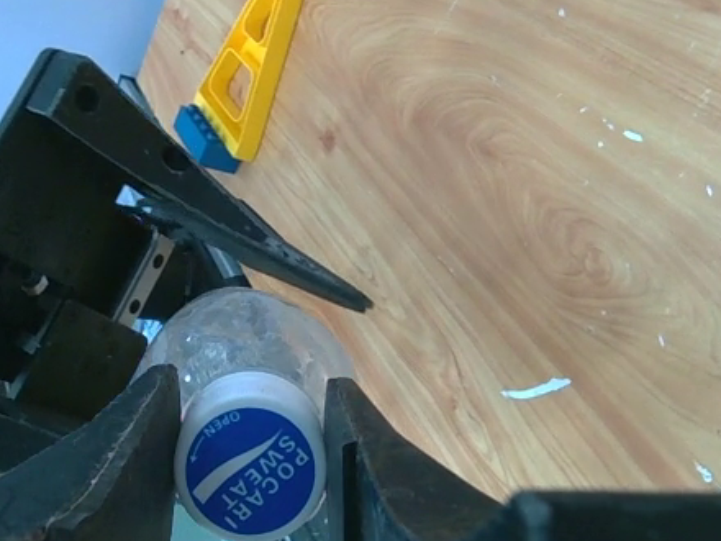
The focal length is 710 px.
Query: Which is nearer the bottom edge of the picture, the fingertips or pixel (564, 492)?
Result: Pixel (564, 492) is closer to the bottom edge than the fingertips.
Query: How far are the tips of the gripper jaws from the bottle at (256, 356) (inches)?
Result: Around 0.3 inches to the bottle at (256, 356).
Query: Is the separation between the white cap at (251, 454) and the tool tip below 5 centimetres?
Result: Yep
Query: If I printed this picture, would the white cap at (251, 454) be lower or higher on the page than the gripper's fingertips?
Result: The white cap at (251, 454) is lower in the picture.
